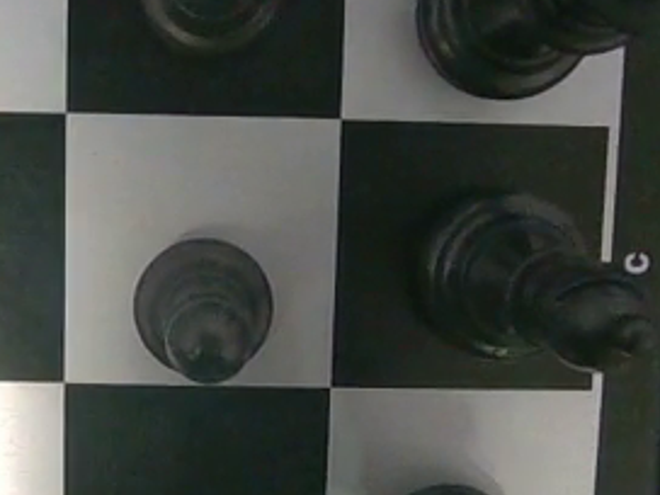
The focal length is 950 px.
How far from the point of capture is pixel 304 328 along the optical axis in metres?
0.113

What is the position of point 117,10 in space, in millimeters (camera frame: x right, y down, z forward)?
(-24, -27, 106)

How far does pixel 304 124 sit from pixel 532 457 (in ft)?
0.160

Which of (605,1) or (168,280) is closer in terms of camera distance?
(605,1)

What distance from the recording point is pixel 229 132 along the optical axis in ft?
0.357

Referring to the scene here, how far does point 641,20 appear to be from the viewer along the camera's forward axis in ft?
0.255

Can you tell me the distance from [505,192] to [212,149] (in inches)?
1.36

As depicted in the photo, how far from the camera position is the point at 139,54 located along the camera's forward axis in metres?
0.106

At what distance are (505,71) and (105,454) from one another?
6.3 centimetres

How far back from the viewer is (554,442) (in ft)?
0.391

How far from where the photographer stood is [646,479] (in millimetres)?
122

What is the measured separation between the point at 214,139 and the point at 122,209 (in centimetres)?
1.3

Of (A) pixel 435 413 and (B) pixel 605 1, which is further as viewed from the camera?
(A) pixel 435 413

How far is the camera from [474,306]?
106 mm

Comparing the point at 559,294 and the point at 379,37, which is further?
the point at 379,37

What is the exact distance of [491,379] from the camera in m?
0.117

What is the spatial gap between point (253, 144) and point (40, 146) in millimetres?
25

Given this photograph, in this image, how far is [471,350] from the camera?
0.370 ft

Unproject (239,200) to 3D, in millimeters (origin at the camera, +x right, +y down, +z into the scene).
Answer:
(-11, -5, 110)

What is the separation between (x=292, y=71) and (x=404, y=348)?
0.115 ft

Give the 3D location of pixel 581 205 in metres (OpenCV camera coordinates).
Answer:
(0.029, -0.005, 0.116)
